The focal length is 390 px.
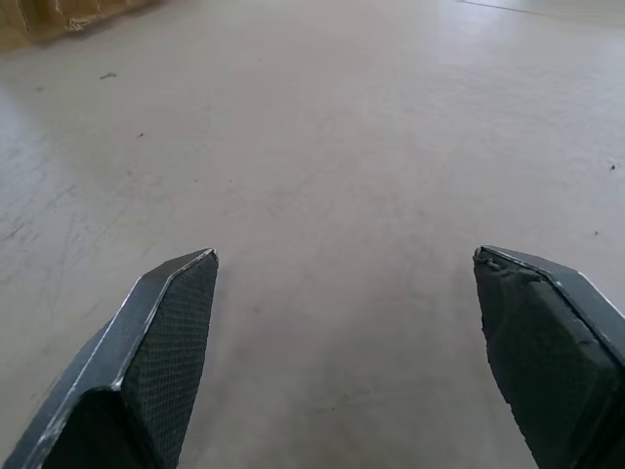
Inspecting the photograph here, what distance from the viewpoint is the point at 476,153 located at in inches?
6.11

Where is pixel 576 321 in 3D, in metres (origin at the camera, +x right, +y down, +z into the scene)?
(0.045, 0.015, 0.063)

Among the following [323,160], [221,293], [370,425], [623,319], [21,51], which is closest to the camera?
[623,319]

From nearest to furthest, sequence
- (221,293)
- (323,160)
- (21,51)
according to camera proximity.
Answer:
(221,293), (323,160), (21,51)

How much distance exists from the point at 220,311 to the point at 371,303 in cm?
4.2

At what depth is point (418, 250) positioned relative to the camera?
0.12 m

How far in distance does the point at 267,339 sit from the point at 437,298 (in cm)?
4.8

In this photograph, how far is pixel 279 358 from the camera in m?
0.10

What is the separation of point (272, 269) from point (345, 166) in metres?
0.06

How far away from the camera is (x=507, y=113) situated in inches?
6.86

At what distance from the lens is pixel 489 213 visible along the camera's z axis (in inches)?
5.15

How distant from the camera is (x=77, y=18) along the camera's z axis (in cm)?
22.8

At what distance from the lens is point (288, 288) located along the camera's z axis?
11.2 cm

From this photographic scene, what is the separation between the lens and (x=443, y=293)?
4.25 inches

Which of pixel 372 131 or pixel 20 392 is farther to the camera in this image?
pixel 372 131

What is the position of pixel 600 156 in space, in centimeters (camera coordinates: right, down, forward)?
(11.6, -3.1, 15.1)

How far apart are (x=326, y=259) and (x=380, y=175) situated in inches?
1.83

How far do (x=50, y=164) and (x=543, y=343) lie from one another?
0.592 ft

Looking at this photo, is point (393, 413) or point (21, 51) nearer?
point (393, 413)

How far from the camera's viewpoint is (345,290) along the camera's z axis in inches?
4.39

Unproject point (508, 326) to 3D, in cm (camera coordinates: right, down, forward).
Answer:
(4.2, 1.9, 7.9)

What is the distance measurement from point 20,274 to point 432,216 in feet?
0.43

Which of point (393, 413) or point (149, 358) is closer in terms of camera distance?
point (149, 358)
